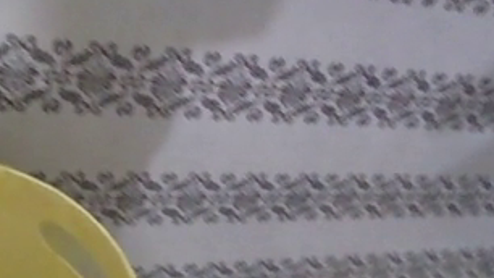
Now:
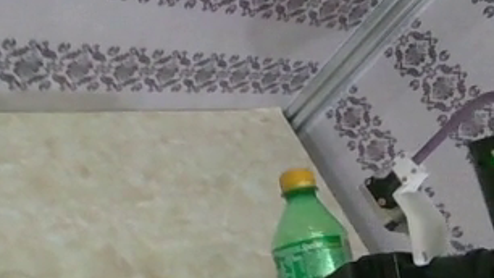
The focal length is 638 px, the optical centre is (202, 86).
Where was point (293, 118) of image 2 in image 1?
out of view
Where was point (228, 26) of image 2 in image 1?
[436, 226]
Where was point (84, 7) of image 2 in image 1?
[303, 230]
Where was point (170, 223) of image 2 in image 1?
out of view
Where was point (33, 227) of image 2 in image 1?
out of view
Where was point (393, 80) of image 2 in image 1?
out of view
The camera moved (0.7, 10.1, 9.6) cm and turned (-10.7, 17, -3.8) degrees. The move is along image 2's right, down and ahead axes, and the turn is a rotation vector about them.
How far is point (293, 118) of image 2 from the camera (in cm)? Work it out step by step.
Match in image 1: out of view, so can't triangulate
Estimated depth ≈ 96.8 cm
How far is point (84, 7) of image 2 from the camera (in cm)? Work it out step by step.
Match in image 1: (303, 230)
Lens distortion: small
Without the rotation = (303, 230) rotated by (10.7, -17, 3.8) degrees = (106, 108)
Parallax in y = 108 - 7 = 101 px
Pixels from centre = 108 - 86 = 22 px
Depth = (focal length × move down - pixels from centre × move ahead) / parallax = (638 × 10.1 - 22 × 9.6) / 101 = (6443.8 - 211.2) / 101 = 6232.6 / 101 = 61.7 cm
